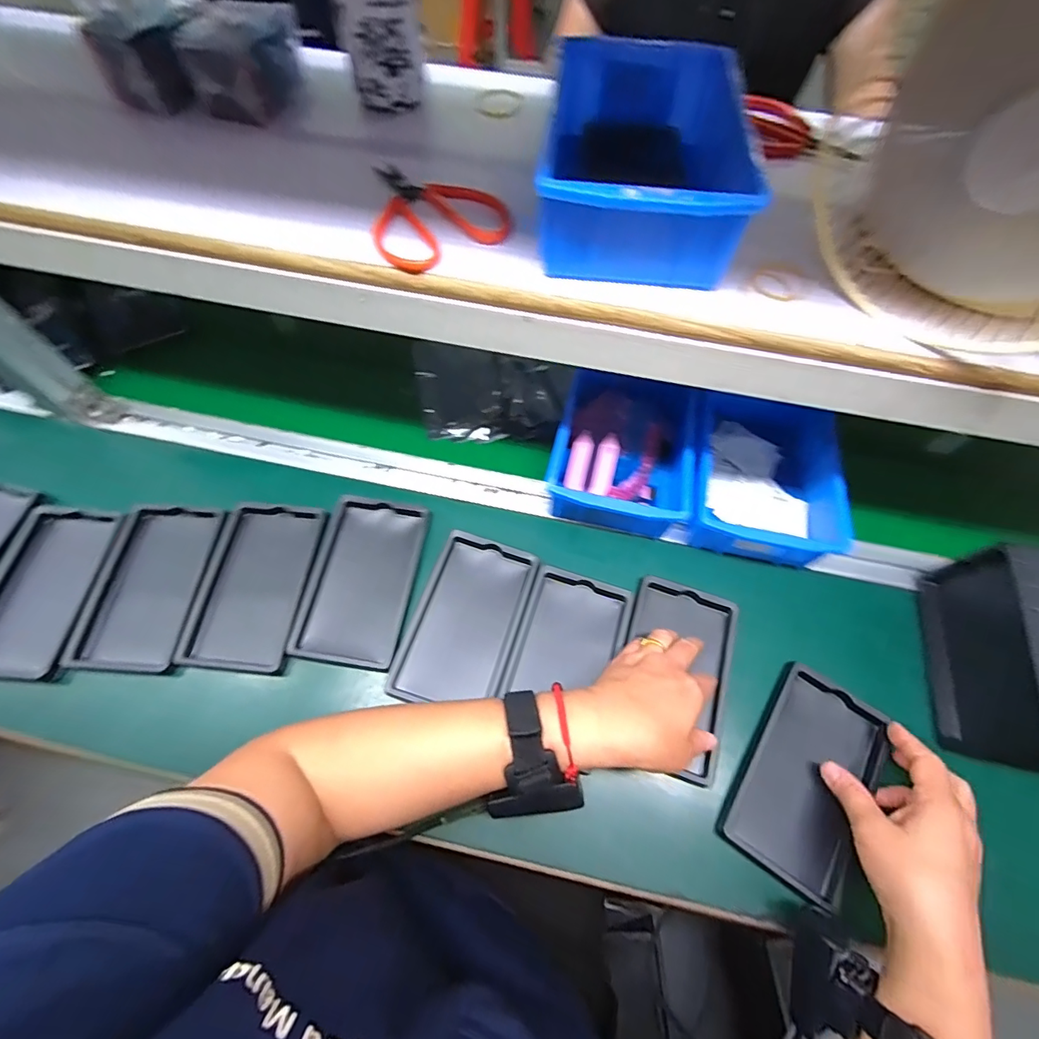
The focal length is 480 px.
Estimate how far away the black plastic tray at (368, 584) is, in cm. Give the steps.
Edge pixels: (383, 502), (337, 664)
True span parallel to the image plane ≈ 16.0 cm
Span in the image = √((383 − 337)² + (664 − 502)²) = 168 px
Distance = focal length × true span ÷ span in the image = 480 × 16.0 ÷ 168 = 45.7 cm
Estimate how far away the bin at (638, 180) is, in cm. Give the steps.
Edge pixels: (652, 42), (652, 286)
True span parallel to the image plane ≈ 17.2 cm
Span in the image = 286 − 42 = 244 px
Distance = focal length × true span ÷ span in the image = 480 × 17.2 ÷ 244 = 33.8 cm
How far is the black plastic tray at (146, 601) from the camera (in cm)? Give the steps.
Edge pixels: (174, 507), (114, 672)
True span parallel to the image plane ≈ 16.4 cm
Span in the image = √((174 − 114)² + (672 − 507)²) = 176 px
Distance = focal length × true span ÷ span in the image = 480 × 16.4 ÷ 176 = 44.7 cm
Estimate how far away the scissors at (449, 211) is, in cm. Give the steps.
Edge pixels: (373, 223), (512, 222)
True span parallel to the image plane ≈ 10.2 cm
Span in the image = √((512 − 373)² + (223 − 222)²) = 139 px
Distance = focal length × true span ÷ span in the image = 480 × 10.2 ÷ 139 = 35.2 cm
